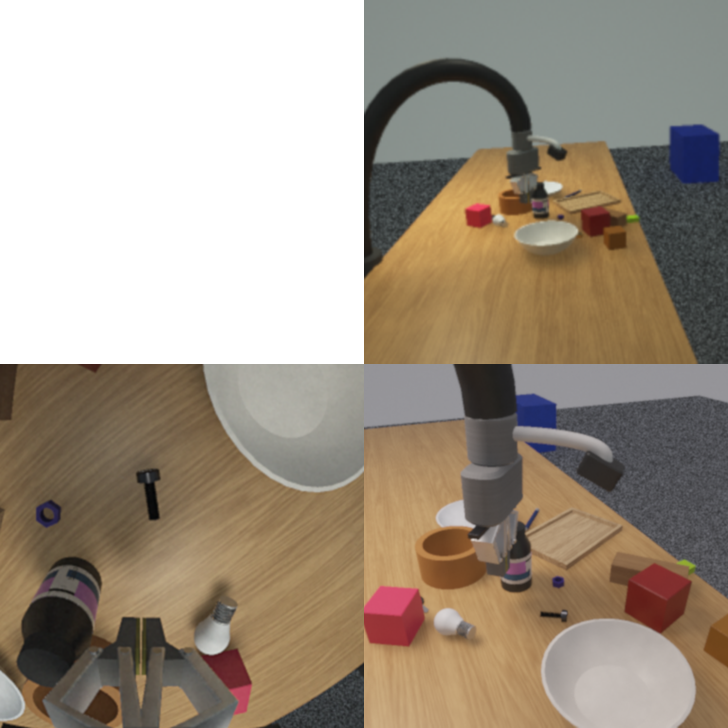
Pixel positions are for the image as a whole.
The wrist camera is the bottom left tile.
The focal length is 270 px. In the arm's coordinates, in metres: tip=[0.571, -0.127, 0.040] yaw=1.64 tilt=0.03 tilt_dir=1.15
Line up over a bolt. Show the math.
Bolt: pixel (149, 490)
Going straight down, the gripper lands at: (139, 584)
Error right in the image ≈ 0.006 m
Error up in the image ≈ 0.076 m
Image right, in the arm's axes = (cos(yaw), sin(yaw)) = (cos(1.64), sin(1.64)) = (-0.069, 0.998)
Image up, in the arm's axes = (-sin(yaw), cos(yaw)) = (-0.998, -0.069)
Move = error right × image right + error up × image up = 0.006 × (-0.069, 0.998) + 0.076 × (-0.998, -0.069) = (-0.076, 0.001) m
New position = tip + move = (0.571, -0.127) + (-0.076, 0.001) = (0.495, -0.126) m
Distance to move = √((-0.076)² + 0.001²) = 0.076 m
Lined up already (within 0.02 m)? 0.076 ≥ 0.02, so no
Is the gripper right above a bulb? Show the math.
Bulb: pixel (216, 627)
Going straight down, the gripper lands at: (139, 584)
Error right in the image ≈ 0.059 m
Error up in the image ≈ -0.025 m
Image right, in the arm's axes = (cos(yaw), sin(yaw)) = (cos(1.64), sin(1.64)) = (-0.069, 0.998)
Image up, in the arm's axes = (-sin(yaw), cos(yaw)) = (-0.998, -0.069)
Move = error right × image right + error up × image up = 0.059 × (-0.069, 0.998) + (-0.025) × (-0.998, -0.069) = (0.021, 0.061) m
New position = tip + move = (0.571, -0.127) + (0.021, 0.061) = (0.592, -0.066) m
Distance to move = √(0.021² + 0.061²) = 0.065 m
Lined up (within 0.02 m)? 0.065 ≥ 0.02, so no
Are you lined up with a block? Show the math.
Block: pixel (232, 675)
Going straight down, the gripper lands at: (139, 584)
Error right in the image ≈ 0.080 m
Error up in the image ≈ -0.076 m
Image right, in the arm's axes = (cos(yaw), sin(yaw)) = (cos(1.64), sin(1.64)) = (-0.069, 0.998)
Image up, in the arm's axes = (-sin(yaw), cos(yaw)) = (-0.998, -0.069)
Move = error right × image right + error up × image up = 0.080 × (-0.069, 0.998) + (-0.076) × (-0.998, -0.069) = (0.070, 0.085) m
New position = tip + move = (0.571, -0.127) + (0.070, 0.085) = (0.641, -0.042) m
Distance to move = √(0.070² + 0.085²) = 0.110 m
Lined up (within 0.02 m)? 0.110 ≥ 0.02, so no
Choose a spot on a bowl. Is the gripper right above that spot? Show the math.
Bowl: pixel (296, 383)
Going straight down, the gripper lands at: (139, 584)
Error right in the image ≈ 0.107 m
Error up in the image ≈ 0.160 m
Image right, in the arm's axes = (cos(yaw), sin(yaw)) = (cos(1.64), sin(1.64)) = (-0.069, 0.998)
Image up, in the arm's axes = (-sin(yaw), cos(yaw)) = (-0.998, -0.069)
Move = error right × image right + error up × image up = 0.107 × (-0.069, 0.998) + 0.160 × (-0.998, -0.069) = (-0.167, 0.096) m
New position = tip + move = (0.571, -0.127) + (-0.167, 0.096) = (0.404, -0.031) m
Distance to move = √((-0.167)² + 0.096²) = 0.193 m
Lined up (within 0.02 m)? 0.193 ≥ 0.02, so no
